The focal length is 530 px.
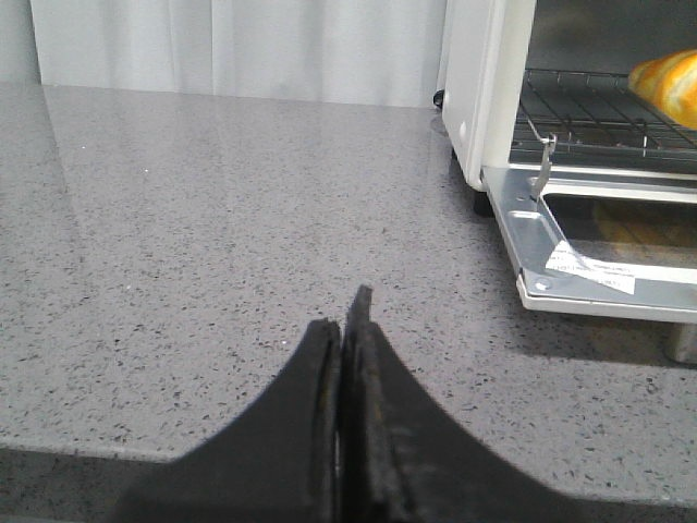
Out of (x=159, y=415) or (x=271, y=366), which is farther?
(x=271, y=366)

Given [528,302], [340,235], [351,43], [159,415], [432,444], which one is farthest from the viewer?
[351,43]

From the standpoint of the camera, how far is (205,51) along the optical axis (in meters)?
0.738

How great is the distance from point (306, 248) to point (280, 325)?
0.281 feet

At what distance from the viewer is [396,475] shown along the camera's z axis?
63mm

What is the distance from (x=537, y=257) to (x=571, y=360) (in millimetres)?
49

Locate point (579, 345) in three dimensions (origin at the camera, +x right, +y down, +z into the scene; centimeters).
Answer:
(11.1, 5.2, 25.8)

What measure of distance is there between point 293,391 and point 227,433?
1.6 centimetres

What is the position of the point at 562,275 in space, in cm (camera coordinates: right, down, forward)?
(9.7, 1.7, 24.5)

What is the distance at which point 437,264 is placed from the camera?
0.330 m

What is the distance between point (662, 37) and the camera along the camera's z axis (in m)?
0.527

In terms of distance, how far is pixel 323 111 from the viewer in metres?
0.705

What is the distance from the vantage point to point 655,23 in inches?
20.60

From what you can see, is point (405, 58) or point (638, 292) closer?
point (638, 292)

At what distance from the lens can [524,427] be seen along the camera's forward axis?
0.684 feet

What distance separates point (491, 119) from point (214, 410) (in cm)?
25.6

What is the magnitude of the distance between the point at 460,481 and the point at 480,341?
203mm

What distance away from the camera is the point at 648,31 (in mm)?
527

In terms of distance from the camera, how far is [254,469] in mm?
62

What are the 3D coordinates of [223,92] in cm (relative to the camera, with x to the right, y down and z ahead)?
(-17.8, -20.6, 76.0)

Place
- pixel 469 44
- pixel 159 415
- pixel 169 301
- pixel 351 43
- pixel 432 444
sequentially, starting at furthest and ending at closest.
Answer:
pixel 351 43
pixel 469 44
pixel 169 301
pixel 159 415
pixel 432 444

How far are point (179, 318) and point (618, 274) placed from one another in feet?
0.692

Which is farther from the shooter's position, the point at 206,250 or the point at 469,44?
the point at 469,44
